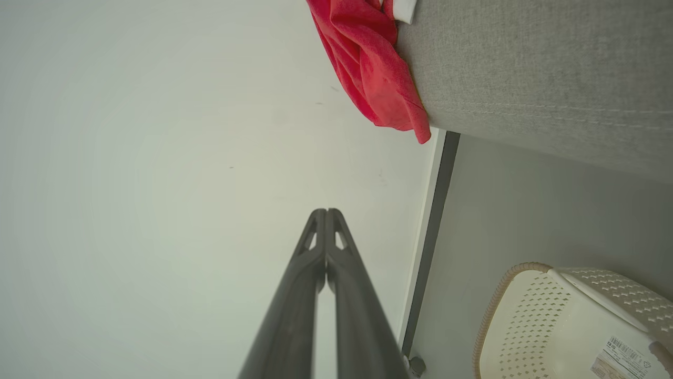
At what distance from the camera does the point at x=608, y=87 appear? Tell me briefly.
Roughly 4.5in from the viewpoint.

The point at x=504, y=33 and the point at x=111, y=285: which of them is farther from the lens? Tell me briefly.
The point at x=111, y=285 is further away.

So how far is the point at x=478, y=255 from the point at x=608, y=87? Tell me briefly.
About 24.4in, straight-line.

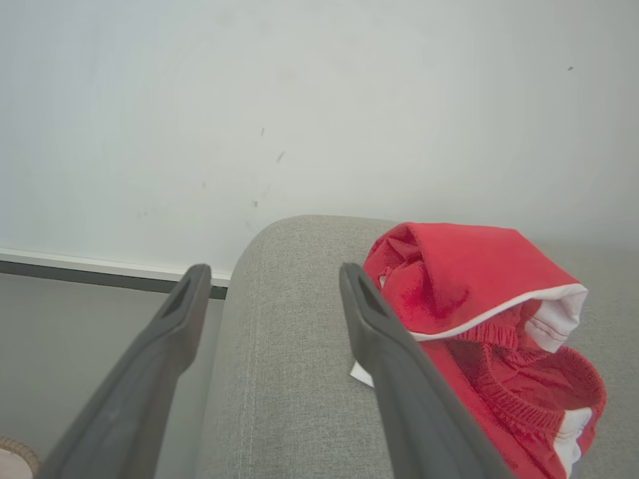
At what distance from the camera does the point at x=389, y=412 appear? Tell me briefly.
Roughly 2.8in from the viewpoint.

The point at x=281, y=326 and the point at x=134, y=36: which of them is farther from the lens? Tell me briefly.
The point at x=134, y=36 is further away.

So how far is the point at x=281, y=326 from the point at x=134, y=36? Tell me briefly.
About 16.6in, straight-line.

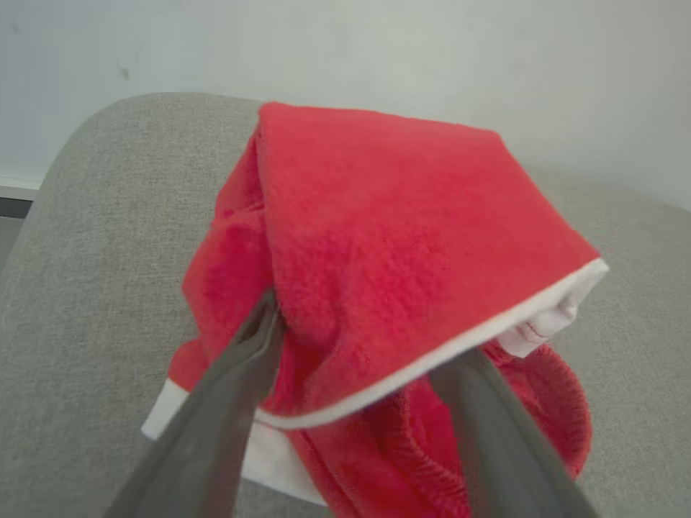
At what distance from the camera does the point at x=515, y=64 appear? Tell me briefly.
Roughly 15.3in from the viewpoint.

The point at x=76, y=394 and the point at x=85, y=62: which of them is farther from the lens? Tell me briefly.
The point at x=85, y=62 is further away.

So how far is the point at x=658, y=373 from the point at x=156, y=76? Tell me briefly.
About 19.4in, straight-line.

